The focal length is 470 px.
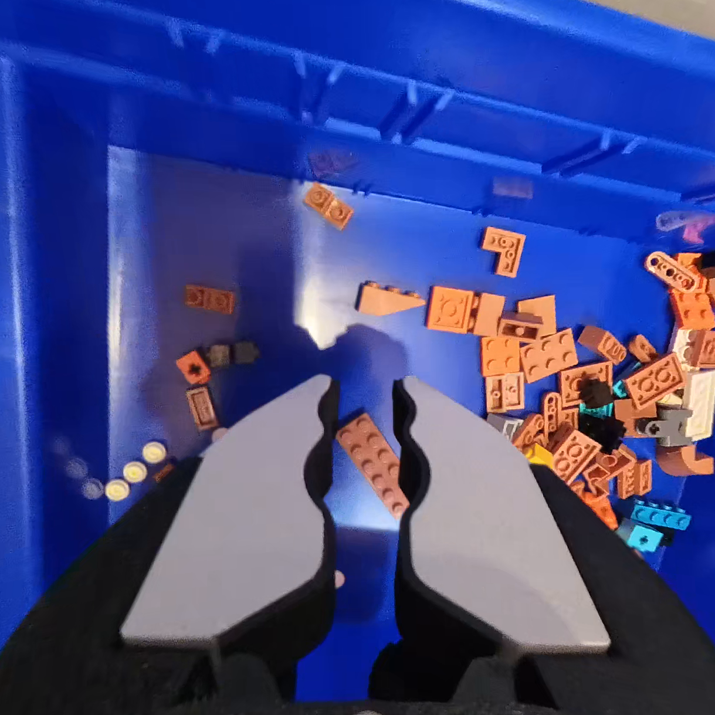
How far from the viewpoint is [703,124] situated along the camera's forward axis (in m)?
0.10

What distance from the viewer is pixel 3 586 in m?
0.13

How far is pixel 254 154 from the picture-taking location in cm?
15.6

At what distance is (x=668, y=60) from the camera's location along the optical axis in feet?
0.29

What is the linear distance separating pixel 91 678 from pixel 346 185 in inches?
6.19

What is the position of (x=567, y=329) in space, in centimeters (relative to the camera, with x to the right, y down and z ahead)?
(8.8, -1.0, 19.7)

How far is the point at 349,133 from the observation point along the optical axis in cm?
13.0

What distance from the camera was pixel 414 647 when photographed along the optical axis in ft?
0.23

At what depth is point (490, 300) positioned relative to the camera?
0.606 ft

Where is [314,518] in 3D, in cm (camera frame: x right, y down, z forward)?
(-0.7, 2.8, 7.9)

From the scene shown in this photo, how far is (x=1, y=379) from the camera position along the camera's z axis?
12.4 cm

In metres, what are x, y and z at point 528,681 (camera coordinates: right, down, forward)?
(0.023, 0.043, 0.057)

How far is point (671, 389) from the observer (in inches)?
7.90

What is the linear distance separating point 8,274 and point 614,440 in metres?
0.21
